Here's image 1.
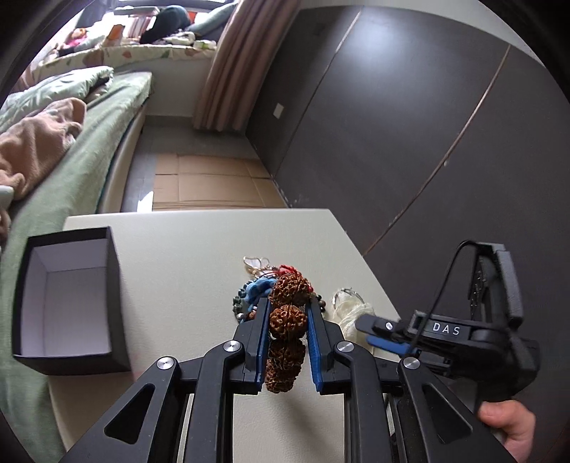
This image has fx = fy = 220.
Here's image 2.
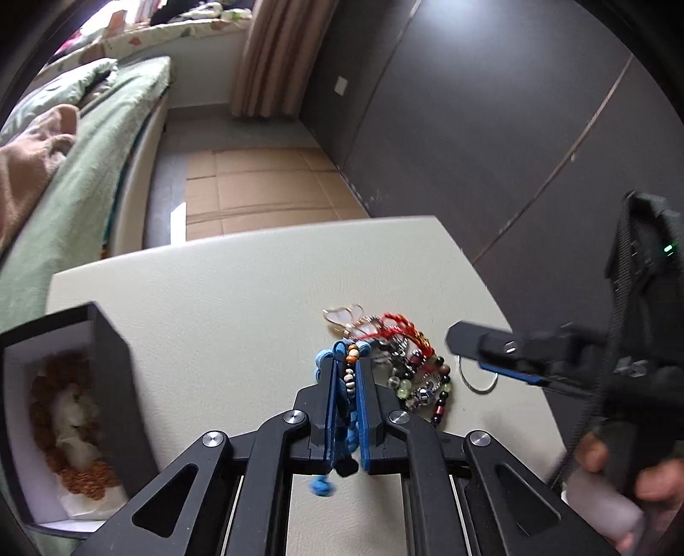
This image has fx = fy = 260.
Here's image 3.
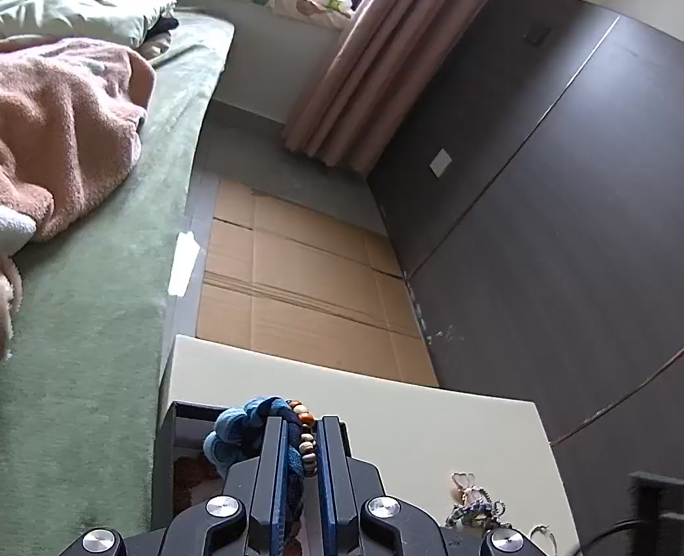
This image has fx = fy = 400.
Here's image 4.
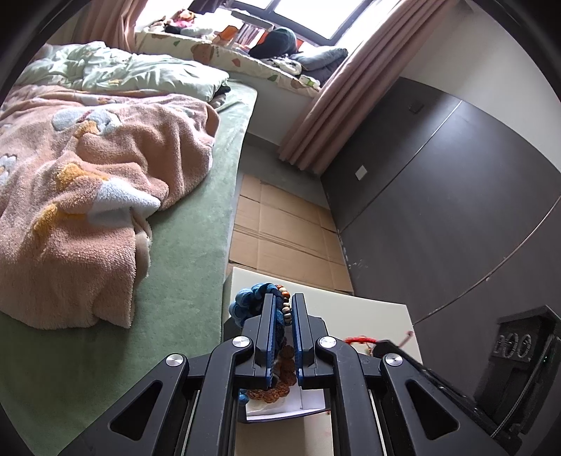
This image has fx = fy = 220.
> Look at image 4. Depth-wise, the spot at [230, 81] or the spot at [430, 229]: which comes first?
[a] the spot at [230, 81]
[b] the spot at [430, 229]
[b]
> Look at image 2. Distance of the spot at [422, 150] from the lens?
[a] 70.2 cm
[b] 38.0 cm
[a]
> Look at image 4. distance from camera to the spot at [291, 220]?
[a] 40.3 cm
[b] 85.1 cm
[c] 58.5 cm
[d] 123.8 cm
[d]
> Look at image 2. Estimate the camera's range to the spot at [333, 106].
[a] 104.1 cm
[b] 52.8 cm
[a]
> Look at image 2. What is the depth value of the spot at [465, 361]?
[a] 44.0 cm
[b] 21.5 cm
[b]
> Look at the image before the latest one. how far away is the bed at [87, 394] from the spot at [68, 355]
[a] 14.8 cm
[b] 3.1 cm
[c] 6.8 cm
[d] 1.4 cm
[b]
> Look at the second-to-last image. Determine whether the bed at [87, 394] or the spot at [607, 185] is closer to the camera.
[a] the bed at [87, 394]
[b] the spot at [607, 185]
[a]
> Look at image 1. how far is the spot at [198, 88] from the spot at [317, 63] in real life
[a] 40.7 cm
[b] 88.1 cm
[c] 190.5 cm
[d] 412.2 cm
[b]
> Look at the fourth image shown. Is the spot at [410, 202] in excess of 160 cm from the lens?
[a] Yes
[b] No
[b]
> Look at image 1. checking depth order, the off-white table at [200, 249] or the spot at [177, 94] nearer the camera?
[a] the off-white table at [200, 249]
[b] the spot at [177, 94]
[a]
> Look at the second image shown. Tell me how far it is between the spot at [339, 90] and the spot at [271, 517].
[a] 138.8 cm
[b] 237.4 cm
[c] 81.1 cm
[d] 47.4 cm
[a]
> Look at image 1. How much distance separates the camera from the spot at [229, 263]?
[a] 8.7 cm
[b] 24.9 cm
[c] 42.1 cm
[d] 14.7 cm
[b]
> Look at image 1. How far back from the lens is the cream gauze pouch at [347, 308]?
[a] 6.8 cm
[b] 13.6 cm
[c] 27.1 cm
[c]
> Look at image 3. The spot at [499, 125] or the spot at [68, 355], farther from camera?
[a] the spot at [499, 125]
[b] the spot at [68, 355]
[a]
